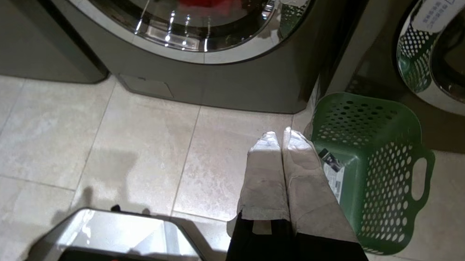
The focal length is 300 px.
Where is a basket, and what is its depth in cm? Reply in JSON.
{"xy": [367, 129], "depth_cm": 90.5}
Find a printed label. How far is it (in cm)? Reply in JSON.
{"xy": [443, 4], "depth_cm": 47.8}
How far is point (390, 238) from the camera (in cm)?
76.2
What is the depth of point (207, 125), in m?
1.081
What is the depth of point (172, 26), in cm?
70.6
